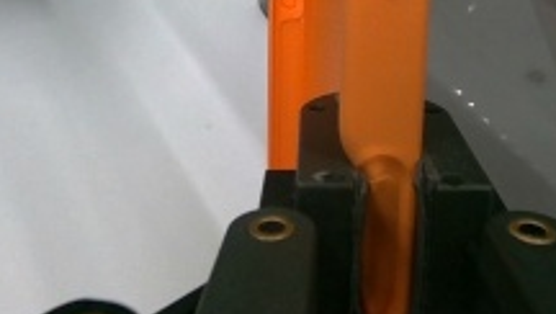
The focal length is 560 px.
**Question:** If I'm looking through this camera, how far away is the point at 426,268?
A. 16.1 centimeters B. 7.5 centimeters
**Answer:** B.

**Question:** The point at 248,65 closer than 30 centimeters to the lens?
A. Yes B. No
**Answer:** A.

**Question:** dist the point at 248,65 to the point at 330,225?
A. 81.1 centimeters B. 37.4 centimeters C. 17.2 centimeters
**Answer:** C.

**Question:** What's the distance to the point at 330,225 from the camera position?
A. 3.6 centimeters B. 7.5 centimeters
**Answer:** B.

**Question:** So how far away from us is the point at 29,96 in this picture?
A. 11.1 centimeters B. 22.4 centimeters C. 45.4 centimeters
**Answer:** B.

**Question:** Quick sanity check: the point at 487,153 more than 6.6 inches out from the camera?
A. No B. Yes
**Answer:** B.

